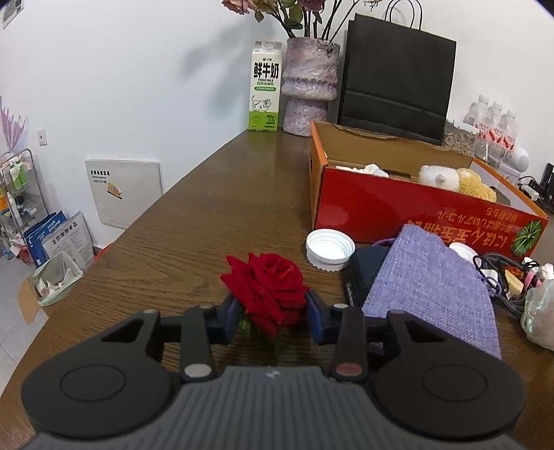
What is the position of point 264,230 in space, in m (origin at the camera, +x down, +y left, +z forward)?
(-0.001, 0.010, 0.251)

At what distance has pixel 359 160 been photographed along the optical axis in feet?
1.378

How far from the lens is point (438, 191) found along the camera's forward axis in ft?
0.654

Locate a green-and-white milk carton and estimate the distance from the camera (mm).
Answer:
(265,87), 545 mm

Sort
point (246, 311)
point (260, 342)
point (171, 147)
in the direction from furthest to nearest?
1. point (171, 147)
2. point (260, 342)
3. point (246, 311)

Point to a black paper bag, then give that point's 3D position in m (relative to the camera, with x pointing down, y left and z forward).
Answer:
[395, 80], at (-0.340, -0.270, 0.463)

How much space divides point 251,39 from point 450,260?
2.291 ft

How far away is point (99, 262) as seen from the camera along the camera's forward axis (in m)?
0.195

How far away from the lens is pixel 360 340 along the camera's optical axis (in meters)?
0.074

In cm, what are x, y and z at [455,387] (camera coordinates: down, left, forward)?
(3.8, -4.4, 4.3)

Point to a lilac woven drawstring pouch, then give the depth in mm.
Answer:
[429, 287], 148 mm

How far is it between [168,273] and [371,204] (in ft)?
0.600

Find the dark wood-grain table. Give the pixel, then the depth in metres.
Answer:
(194, 215), 0.268 metres

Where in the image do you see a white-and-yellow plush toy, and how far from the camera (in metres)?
(454, 178), 0.320 metres

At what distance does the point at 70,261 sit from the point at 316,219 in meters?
0.960

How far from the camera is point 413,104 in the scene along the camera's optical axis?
48.0cm

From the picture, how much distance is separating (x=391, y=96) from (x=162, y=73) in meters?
0.667

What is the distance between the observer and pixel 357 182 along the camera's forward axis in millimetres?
207

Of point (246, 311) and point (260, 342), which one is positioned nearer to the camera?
point (246, 311)

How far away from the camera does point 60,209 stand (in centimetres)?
109.2

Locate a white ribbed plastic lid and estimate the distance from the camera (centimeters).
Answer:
(330, 250), 20.4 centimeters

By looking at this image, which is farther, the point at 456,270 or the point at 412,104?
the point at 412,104

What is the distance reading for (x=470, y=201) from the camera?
20.0 cm
